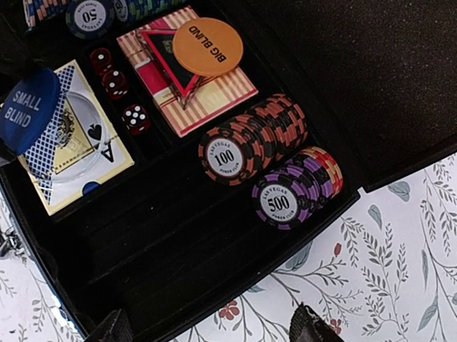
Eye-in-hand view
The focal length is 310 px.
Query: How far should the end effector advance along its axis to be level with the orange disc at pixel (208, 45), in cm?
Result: 15.1 centimetres
